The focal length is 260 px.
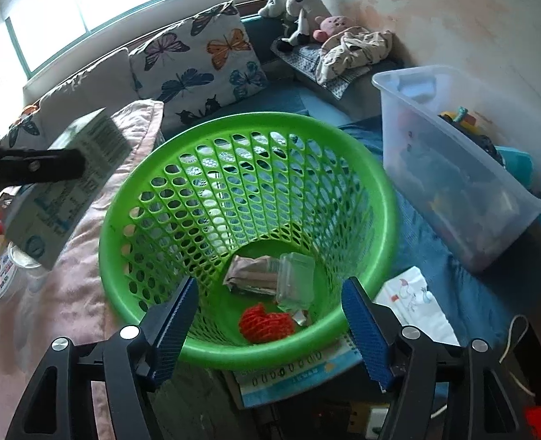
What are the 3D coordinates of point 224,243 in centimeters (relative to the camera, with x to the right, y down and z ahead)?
(-7.7, 4.0, 42.6)

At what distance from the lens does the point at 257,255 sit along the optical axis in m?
0.441

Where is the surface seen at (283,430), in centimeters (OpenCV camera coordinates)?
(2.2, 34.6, 31.9)

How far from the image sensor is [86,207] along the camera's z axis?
138mm

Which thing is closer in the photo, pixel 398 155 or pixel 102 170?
pixel 102 170

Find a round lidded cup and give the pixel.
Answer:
[0,274]

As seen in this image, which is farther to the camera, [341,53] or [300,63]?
[300,63]

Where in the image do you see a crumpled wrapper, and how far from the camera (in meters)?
[250, 274], 0.403 meters

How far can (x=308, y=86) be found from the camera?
3.375 feet

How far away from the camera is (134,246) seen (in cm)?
24.1

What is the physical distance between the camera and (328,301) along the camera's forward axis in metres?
0.370

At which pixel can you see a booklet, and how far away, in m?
[297,371], 0.339 m

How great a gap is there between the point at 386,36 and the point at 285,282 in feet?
2.783

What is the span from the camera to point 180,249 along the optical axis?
1.111 feet

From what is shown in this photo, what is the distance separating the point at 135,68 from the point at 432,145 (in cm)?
117.5

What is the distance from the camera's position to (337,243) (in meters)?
0.323

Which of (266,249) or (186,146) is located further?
(266,249)

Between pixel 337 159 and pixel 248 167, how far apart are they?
0.431ft

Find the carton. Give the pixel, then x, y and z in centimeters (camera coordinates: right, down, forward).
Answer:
[58,204], at (-12.9, -0.9, 11.8)

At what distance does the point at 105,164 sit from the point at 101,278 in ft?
0.334

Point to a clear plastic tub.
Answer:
[294,281]

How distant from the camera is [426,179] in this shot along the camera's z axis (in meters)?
0.452

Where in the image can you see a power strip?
[364, 422]
